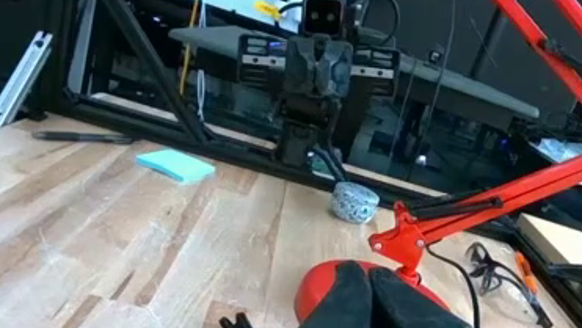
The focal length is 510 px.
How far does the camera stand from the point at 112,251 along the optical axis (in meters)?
0.446

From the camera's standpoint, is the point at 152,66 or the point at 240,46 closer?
the point at 240,46

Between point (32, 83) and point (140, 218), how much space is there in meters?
0.341

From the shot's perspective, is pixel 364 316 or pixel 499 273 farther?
pixel 499 273

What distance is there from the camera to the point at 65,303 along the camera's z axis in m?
0.363

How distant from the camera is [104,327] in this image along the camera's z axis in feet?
1.146

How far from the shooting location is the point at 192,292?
41.6cm

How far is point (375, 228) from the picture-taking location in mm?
678

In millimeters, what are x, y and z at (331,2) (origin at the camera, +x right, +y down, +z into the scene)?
(47, -179, 576)

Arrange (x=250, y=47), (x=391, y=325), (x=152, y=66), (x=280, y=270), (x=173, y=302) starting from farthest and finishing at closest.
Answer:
(x=152, y=66), (x=250, y=47), (x=280, y=270), (x=173, y=302), (x=391, y=325)

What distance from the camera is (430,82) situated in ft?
3.495

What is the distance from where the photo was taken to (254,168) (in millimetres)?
774

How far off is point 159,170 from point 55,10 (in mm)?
272

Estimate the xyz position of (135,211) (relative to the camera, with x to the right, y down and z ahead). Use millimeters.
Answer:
(-159, 50, 531)

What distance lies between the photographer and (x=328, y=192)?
772 millimetres

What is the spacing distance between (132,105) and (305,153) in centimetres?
31.4

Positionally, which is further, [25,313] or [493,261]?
[493,261]

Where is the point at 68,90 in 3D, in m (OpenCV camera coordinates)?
(-0.324, -0.106, 0.771)

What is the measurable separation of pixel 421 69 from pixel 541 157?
1.469 m

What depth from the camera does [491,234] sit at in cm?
79.0

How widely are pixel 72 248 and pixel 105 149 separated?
27.0cm

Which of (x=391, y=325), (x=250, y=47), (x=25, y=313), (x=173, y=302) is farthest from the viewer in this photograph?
(x=250, y=47)

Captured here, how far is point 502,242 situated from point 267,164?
393mm
